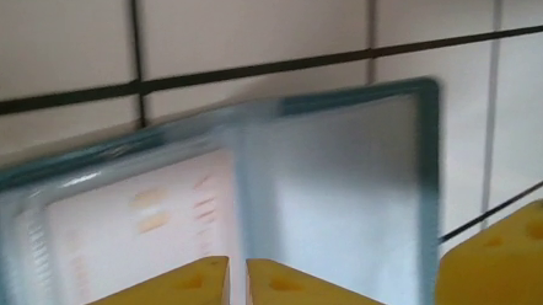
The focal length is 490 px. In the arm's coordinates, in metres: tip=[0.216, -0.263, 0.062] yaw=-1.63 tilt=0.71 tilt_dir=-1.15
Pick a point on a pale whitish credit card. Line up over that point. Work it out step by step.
Pale whitish credit card: at (117, 235)
Going straight down, the gripper lands at: (121, 203)
Offset right in the image ~ 0.000 m
Offset up in the image ~ -0.009 m
Image right, in the arm's axes = (cos(yaw), sin(yaw)) = (cos(-1.63), sin(-1.63)) = (-0.059, -0.998)
Image up, in the arm's axes = (-sin(yaw), cos(yaw)) = (0.998, -0.059)
Move = offset right * image right + offset up * image up = 0.000 * (-0.059, -0.998) + (-0.009) * (0.998, -0.059) = (-0.009, 0.001) m
New position = tip + move = (0.216, -0.263) + (-0.009, 0.001) = (0.207, -0.262) m
Distance to move = sqrt((-0.009)**2 + 0.001**2) = 0.009 m
Lined up before moving (within 0.02 m)? 0.009 < 0.02, so yes
